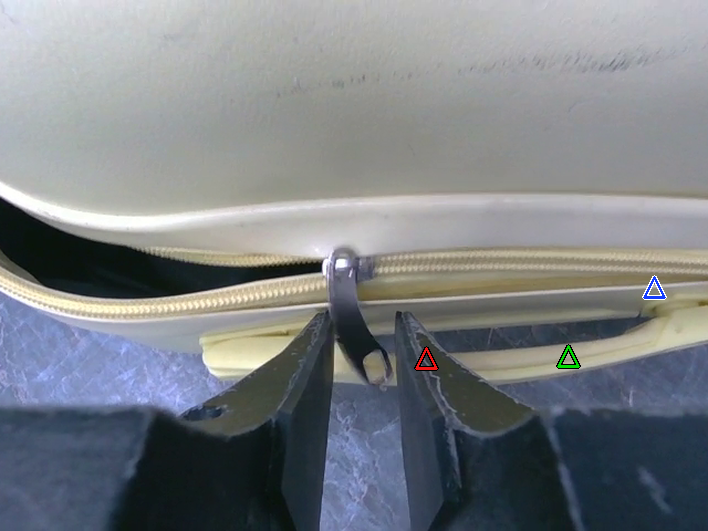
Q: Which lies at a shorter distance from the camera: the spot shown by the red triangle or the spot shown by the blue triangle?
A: The spot shown by the red triangle.
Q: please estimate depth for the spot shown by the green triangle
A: 6.7 inches.
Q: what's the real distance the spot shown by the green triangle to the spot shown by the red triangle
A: 3.8 inches.
